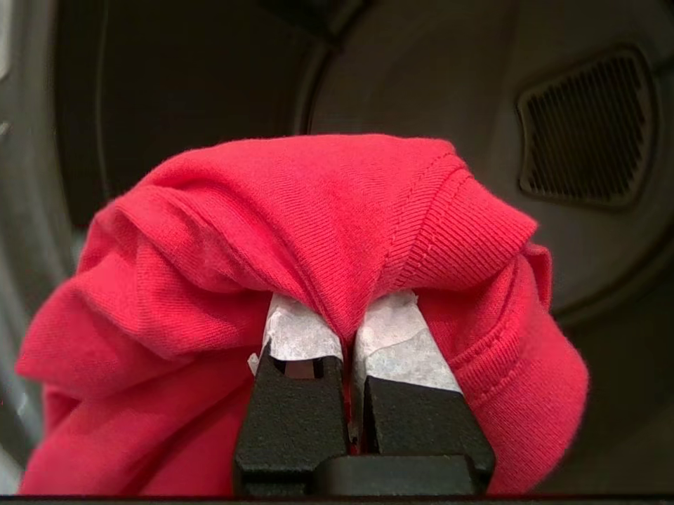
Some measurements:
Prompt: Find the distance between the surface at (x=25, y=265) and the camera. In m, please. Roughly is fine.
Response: 0.34 metres

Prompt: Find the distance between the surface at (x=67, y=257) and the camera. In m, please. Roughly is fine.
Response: 0.33 metres

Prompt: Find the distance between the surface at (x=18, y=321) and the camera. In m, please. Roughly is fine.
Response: 0.34 metres

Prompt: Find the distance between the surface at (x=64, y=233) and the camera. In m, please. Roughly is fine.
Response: 0.33 metres

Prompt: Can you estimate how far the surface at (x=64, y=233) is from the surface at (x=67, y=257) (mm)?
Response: 18 millimetres

